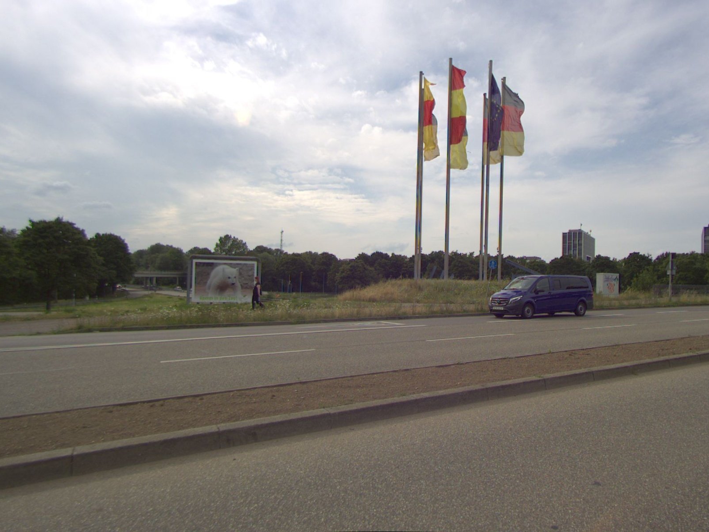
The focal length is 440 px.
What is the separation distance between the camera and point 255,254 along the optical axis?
56.6m

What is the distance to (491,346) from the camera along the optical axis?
9178 mm

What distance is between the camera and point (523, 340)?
10.0 meters

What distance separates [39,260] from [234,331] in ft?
219

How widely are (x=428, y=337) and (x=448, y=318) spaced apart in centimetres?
627

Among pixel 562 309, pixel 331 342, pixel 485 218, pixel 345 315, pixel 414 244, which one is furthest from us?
pixel 414 244

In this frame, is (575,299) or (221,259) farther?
(221,259)

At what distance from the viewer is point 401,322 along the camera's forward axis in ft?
49.1

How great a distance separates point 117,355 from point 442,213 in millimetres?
31550

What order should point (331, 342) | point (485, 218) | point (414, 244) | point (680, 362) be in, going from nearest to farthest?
point (680, 362), point (331, 342), point (485, 218), point (414, 244)

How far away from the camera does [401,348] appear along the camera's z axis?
9088 millimetres

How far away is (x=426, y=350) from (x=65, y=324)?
1374 cm

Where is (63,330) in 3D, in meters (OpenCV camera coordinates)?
(-9.59, 2.07, 15.18)

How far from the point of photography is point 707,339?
8.61m

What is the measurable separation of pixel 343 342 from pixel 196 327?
6.75m

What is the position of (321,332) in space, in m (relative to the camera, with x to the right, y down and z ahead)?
(-0.89, 1.77, 12.13)

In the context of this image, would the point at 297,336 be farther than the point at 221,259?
No

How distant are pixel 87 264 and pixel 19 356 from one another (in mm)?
64009

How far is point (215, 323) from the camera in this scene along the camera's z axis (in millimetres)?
16687

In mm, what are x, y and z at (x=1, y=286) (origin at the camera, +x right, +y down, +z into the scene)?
(-42103, 2358, 55367)

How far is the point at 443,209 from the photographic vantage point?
122ft

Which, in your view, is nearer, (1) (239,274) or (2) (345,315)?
(2) (345,315)

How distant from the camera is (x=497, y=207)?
40115 millimetres
